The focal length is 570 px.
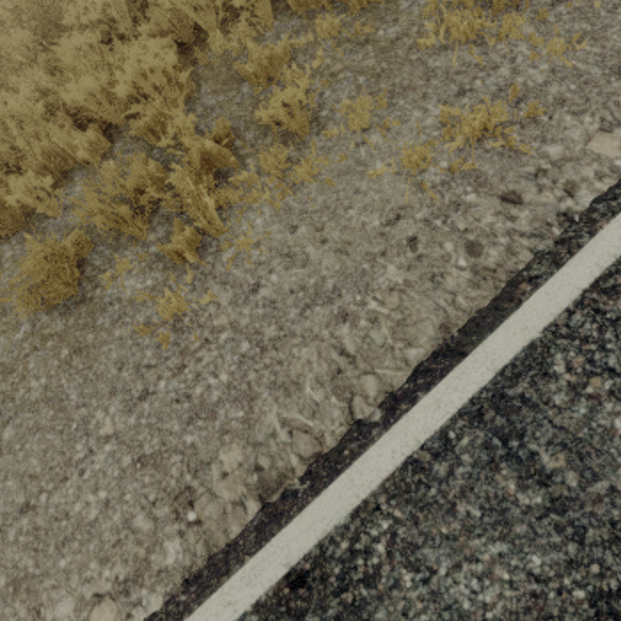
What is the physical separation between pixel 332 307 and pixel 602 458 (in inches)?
64.3

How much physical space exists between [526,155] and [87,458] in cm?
340

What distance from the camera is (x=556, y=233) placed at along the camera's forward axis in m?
3.27

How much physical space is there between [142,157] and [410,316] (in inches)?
97.3

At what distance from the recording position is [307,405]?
3.38 meters

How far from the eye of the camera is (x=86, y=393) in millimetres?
3924

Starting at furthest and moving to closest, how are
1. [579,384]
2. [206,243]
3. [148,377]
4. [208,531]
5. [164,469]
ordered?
[206,243]
[148,377]
[164,469]
[208,531]
[579,384]

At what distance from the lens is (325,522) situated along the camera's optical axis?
117 inches

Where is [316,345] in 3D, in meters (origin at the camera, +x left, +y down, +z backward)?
(-0.03, 0.19, -3.53)

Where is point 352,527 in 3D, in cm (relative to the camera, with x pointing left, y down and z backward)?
(-20, 104, -293)

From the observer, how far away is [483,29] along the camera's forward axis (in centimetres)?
404

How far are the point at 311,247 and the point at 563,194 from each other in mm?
1589

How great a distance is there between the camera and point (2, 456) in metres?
3.94

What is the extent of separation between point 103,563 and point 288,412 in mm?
1352

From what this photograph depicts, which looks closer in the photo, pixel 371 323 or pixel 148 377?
pixel 371 323

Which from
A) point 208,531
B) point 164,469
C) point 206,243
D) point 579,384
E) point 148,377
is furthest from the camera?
point 206,243

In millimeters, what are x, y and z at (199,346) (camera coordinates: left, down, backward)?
(733, 219, -3781)

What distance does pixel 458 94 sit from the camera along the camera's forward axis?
3886mm

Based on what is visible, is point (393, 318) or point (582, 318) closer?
point (582, 318)

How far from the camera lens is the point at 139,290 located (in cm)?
412

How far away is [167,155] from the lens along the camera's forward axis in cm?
457

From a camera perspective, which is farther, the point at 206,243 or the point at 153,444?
the point at 206,243

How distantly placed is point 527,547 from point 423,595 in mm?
509
